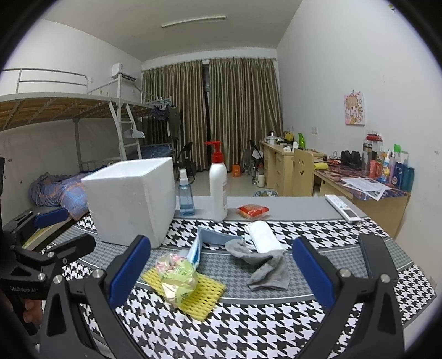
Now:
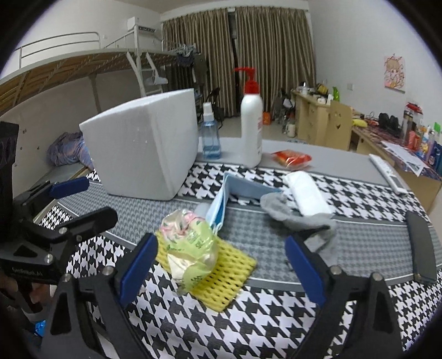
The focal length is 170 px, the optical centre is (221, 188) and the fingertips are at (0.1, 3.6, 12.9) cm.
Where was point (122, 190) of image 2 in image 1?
[117, 239]
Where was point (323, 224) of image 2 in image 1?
[268, 255]
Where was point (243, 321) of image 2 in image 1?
[220, 326]
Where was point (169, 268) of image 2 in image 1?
[163, 292]
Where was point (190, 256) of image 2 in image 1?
[178, 281]
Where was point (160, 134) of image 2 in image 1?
[150, 198]
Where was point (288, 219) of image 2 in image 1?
[245, 256]
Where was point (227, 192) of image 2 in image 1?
[200, 241]
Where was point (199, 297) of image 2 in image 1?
[186, 310]
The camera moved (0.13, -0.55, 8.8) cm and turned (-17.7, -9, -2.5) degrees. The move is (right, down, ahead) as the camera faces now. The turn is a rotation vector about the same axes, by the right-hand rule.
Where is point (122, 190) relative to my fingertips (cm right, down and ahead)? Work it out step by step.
Same point in image 1: (117, 239)
Lens distortion: too large to triangulate
Depth ~ 27.8 cm
Right of the camera ~ -18.4 cm
Down from the camera ~ 0.4 cm
From the fingertips = (right, down, depth) - fingertips = (-18.4, 0.4, 27.8) - (0.1, 3.6, 12.9) = (-18.5, -3.2, 14.9) cm
Is that point where the fingertips would close? no
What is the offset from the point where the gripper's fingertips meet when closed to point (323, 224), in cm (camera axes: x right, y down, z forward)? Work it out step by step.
Same point in image 1: (268, 255)
Lens distortion: too large to triangulate
Depth ~ 14.0 cm
Right of the camera ~ 9.9 cm
Down from the camera ~ 3.5 cm
From the fingertips = (right, down, depth) - fingertips = (9.9, 3.5, 14.0) - (0.1, 3.6, 12.9) = (9.8, -0.1, 1.1) cm
Is that point where the fingertips would close? no
